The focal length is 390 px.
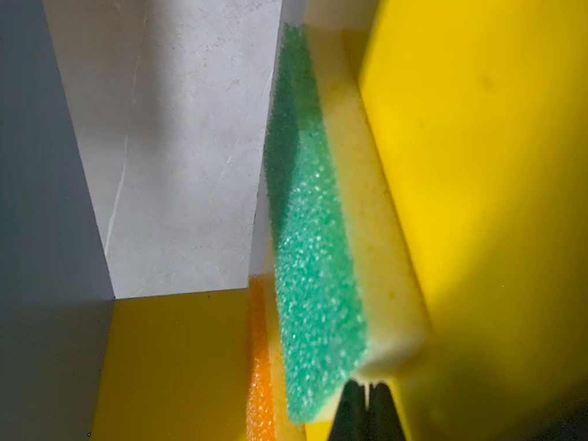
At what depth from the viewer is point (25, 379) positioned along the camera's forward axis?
8.09 inches

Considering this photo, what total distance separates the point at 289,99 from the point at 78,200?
183 millimetres

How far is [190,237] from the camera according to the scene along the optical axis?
0.607m

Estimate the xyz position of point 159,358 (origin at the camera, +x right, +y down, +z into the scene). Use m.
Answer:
(-0.098, 0.097, 0.340)

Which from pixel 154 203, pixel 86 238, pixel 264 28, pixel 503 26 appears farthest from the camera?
pixel 154 203

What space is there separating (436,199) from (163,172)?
47.5cm

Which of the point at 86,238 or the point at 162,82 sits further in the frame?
the point at 162,82

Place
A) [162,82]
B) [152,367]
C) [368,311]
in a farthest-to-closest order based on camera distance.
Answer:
[162,82]
[152,367]
[368,311]

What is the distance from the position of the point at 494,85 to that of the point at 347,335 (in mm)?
60

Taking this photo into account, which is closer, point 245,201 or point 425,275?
point 425,275

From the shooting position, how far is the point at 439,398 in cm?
8.6

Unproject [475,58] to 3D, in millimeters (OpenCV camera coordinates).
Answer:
(34, -29, 66)

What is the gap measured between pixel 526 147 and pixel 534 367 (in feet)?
0.108

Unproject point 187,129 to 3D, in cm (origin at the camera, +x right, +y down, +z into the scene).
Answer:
(-11.7, -10.1, 47.2)

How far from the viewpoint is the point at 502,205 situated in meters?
0.062

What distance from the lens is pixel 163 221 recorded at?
1.894ft

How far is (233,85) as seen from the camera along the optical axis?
435 mm

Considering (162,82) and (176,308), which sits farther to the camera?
(162,82)

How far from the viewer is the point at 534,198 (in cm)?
5.5

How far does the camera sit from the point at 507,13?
5.7 cm

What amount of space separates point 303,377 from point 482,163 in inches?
3.22

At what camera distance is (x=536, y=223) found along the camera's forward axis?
2.19 inches

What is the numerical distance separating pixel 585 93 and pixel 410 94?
0.161 ft
